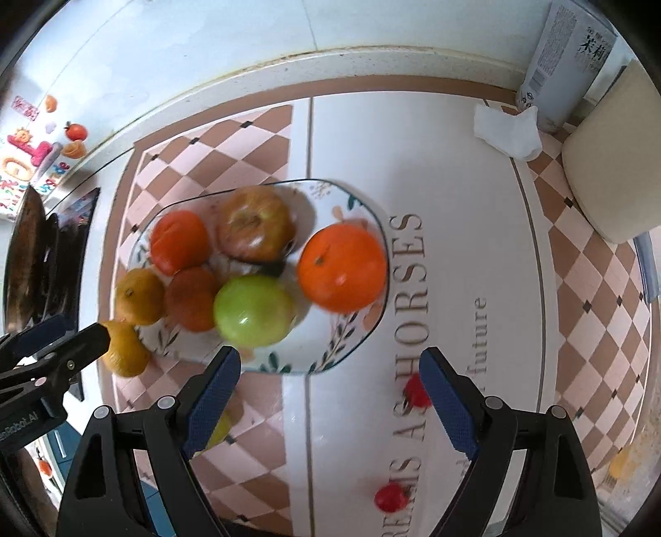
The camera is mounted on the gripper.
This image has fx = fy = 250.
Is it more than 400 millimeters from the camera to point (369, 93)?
no

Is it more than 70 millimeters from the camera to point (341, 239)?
yes

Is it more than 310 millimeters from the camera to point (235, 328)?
no

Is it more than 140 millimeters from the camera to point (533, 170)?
yes

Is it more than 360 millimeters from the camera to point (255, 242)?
no

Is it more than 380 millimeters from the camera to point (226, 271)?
no

